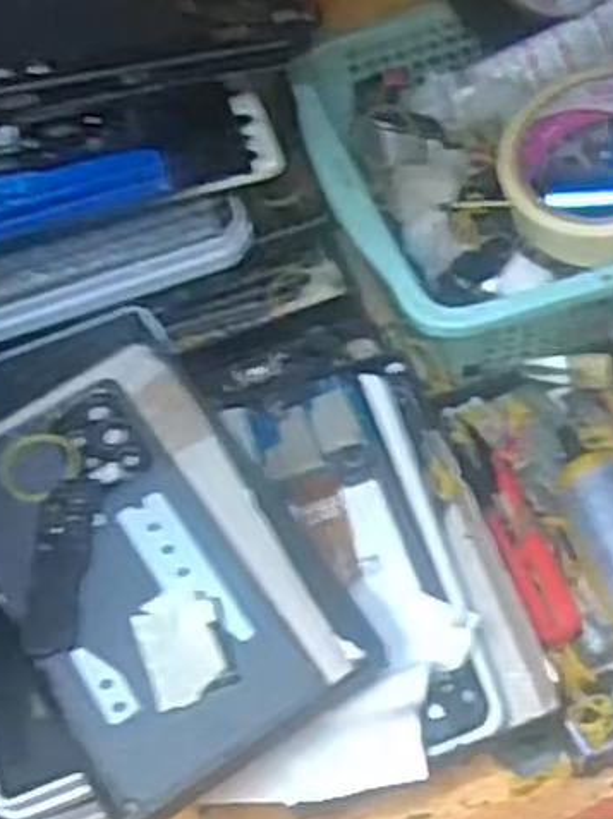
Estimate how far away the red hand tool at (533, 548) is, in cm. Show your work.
Opposite edges: (490, 455), (571, 641)
Physical size parallel to the image plane ≈ 8.0 cm
Apparent size = √((571 − 490)² + (641 − 455)²) = 203 px
Focal length ≈ 1190 px
Depth = focal length × physical size ÷ apparent size = 1190 × 8.0 ÷ 203 = 46.9 cm
